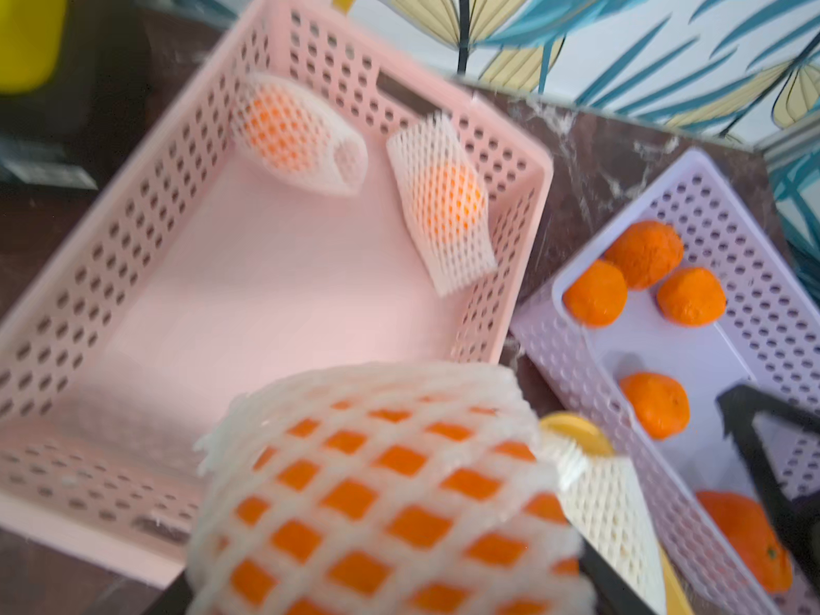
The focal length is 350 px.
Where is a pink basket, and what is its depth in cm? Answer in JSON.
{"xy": [220, 281], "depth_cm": 27.6}
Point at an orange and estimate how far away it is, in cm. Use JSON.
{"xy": [658, 398], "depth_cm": 31.9}
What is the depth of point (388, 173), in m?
0.337
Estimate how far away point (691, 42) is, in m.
0.394
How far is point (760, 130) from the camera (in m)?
0.529
